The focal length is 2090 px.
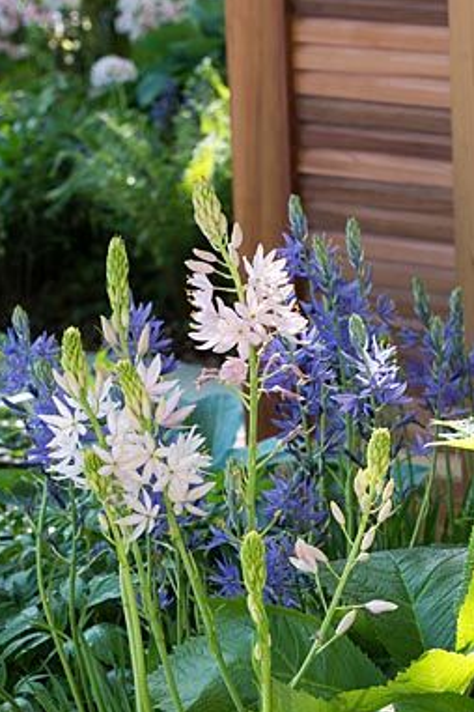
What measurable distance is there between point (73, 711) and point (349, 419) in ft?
1.49

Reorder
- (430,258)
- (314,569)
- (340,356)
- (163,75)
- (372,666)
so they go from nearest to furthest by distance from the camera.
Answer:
(314,569) < (372,666) < (340,356) < (430,258) < (163,75)

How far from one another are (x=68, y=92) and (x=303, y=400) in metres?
4.48

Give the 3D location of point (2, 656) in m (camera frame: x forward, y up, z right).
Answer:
(2.43, -0.35, -0.27)

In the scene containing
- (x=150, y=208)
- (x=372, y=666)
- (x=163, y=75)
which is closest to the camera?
(x=372, y=666)

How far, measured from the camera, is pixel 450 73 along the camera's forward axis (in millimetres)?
3368

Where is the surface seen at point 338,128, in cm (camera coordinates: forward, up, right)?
(359, 39, 17)

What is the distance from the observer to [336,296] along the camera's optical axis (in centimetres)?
242

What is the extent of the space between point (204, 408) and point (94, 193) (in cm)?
284

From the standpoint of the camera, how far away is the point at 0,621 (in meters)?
2.61

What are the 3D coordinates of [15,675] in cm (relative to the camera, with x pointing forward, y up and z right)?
(258, -39, -27)

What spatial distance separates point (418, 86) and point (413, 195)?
0.18 meters

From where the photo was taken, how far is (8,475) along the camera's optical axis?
294cm

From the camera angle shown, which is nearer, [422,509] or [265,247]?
[422,509]

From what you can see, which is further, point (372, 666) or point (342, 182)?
point (342, 182)

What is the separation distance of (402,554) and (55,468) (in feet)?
1.68

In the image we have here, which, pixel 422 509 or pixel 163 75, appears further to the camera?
pixel 163 75

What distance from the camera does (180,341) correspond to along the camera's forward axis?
18.4ft

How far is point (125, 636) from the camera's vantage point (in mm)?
2377

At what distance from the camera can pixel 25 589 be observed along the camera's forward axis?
2.67 meters

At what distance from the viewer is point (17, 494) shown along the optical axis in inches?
118

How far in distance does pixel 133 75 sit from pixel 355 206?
2.70 meters

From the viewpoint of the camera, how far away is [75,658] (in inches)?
94.4
